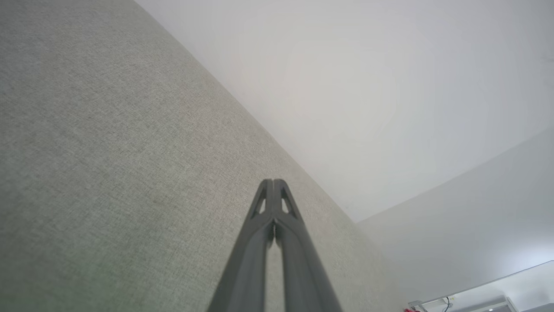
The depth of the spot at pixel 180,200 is 18.9 centimeters.
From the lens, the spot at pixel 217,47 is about 53.2 centimeters away.
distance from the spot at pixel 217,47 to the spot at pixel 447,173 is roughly 76.7 centimeters
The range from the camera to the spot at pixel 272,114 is 61.5 centimeters.
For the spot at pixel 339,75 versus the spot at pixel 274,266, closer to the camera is the spot at pixel 274,266.
